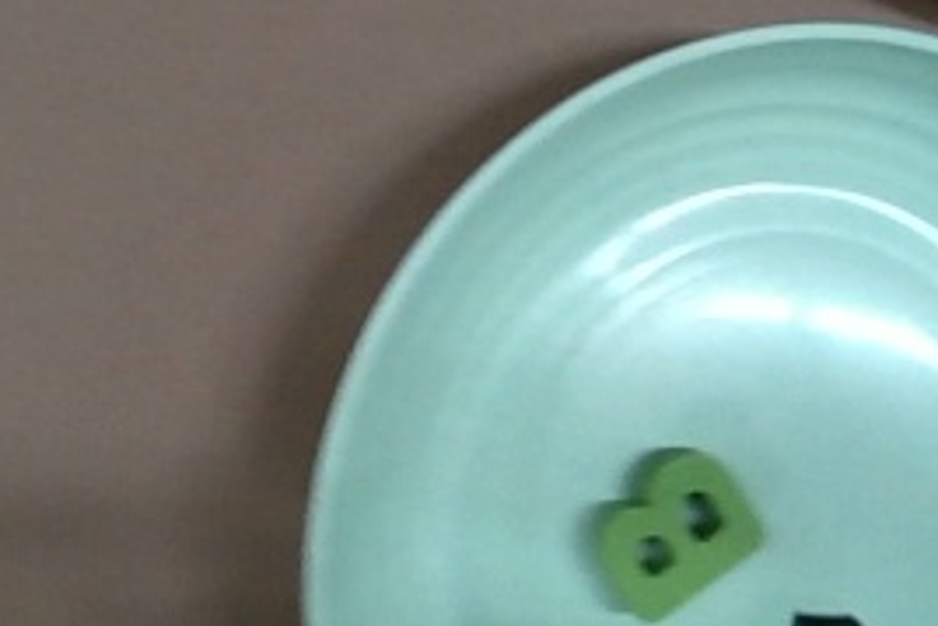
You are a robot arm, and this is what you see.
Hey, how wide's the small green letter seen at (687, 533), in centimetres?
3.0
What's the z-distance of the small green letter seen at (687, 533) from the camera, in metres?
0.261
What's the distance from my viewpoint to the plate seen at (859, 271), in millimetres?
277
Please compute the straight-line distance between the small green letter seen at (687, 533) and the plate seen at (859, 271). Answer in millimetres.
64
